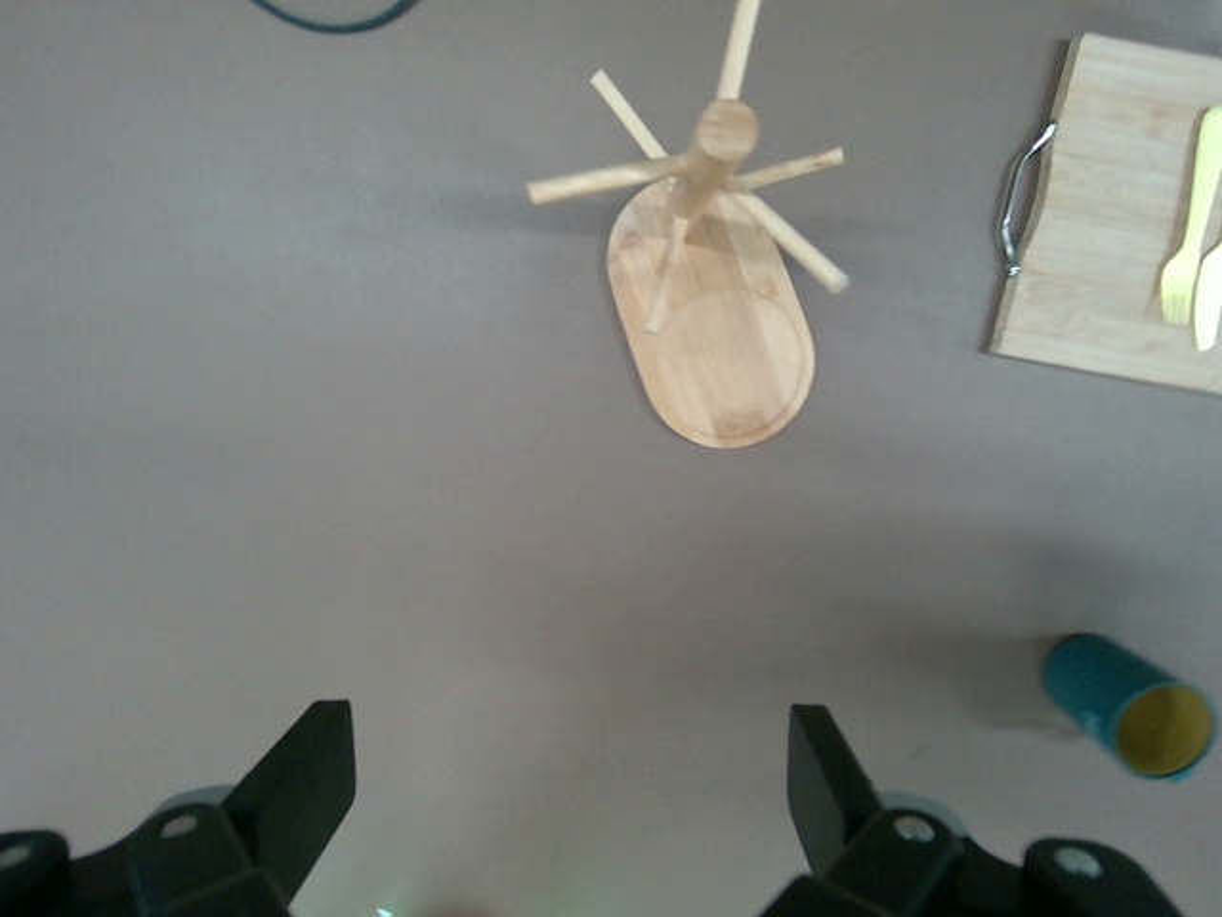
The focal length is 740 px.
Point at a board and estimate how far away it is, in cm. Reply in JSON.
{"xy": [1127, 232], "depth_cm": 57.1}
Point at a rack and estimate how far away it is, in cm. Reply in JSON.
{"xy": [715, 323], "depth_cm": 59.0}
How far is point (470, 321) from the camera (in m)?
0.599
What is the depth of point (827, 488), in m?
0.625
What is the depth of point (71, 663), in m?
0.652
